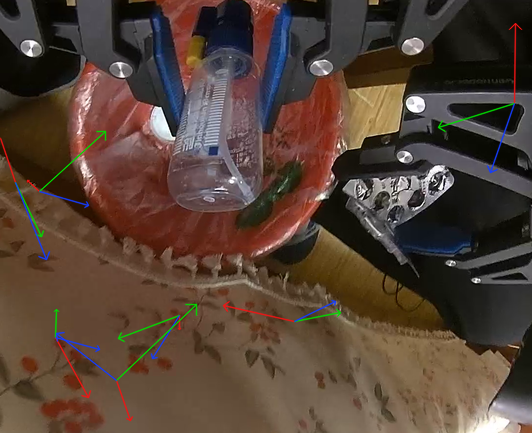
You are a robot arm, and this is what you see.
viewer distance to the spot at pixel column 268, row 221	0.37 m
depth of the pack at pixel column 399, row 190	0.16 m
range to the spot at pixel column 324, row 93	0.33 m
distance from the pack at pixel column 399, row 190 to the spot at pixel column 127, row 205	0.27 m
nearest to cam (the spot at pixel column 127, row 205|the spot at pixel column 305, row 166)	The spot at pixel column 127, row 205
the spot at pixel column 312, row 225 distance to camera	0.64 m
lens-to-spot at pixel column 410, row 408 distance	0.25 m
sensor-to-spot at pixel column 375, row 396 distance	0.23 m
